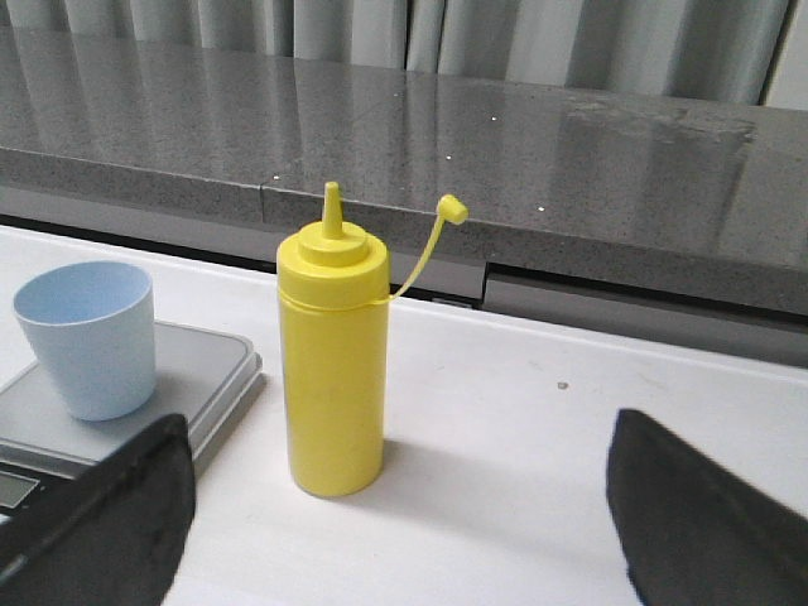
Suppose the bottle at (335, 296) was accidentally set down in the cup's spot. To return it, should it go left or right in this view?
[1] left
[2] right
[2]
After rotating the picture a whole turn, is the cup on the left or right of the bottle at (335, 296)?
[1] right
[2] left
[2]
